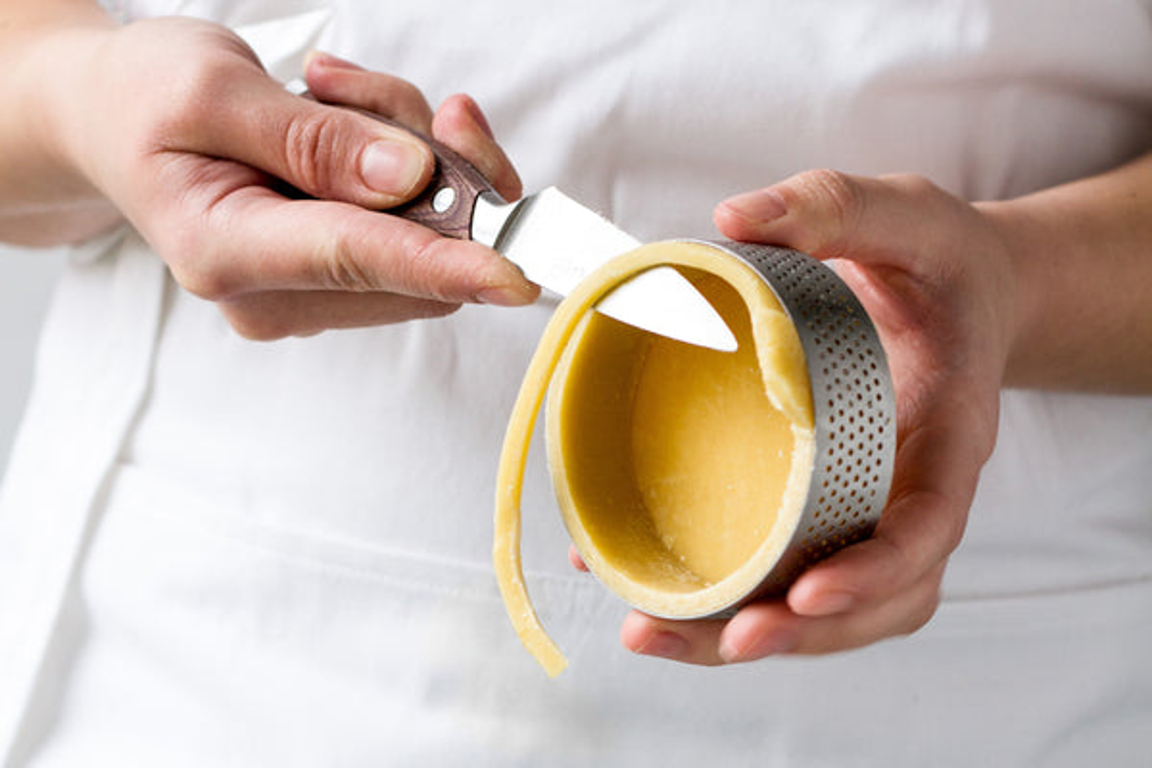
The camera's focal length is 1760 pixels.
sensor-to-paring knife distance: 39 cm.
the paring knife width, estimated: 2 cm.
